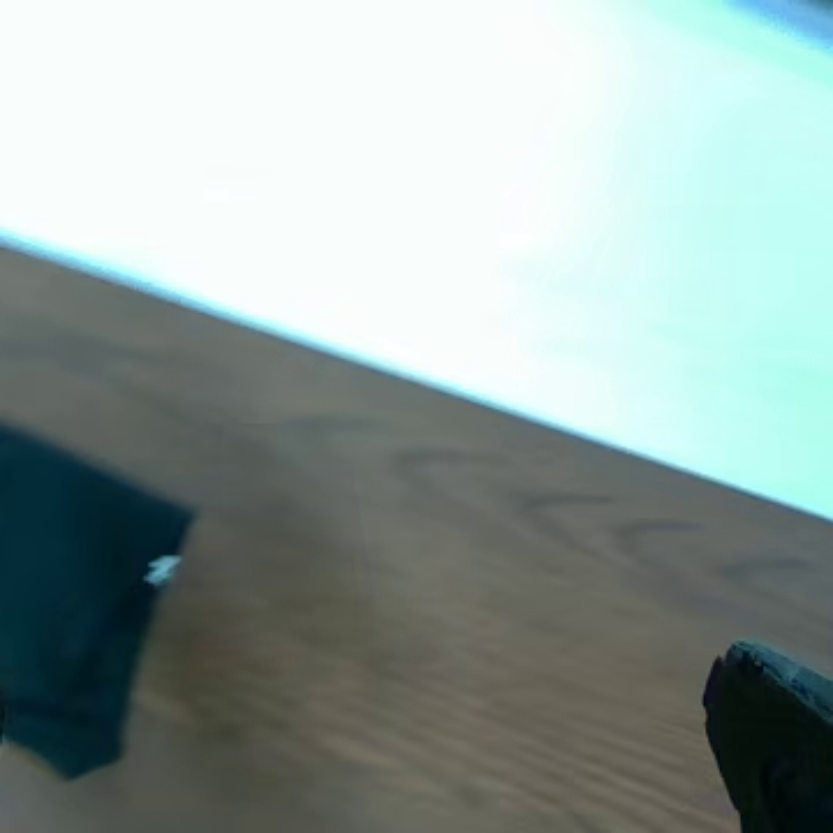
Prompt: In the left-right direction, how far is the dark cloth located at (x=10, y=575) from the fingers (cm)? Roughly is fine.
Response: left 21

Prompt: How much more must the gripper move forward for its fingers to be level with the dark cloth located at (x=10, y=575) (cm)? Roughly is fine.
Response: 29

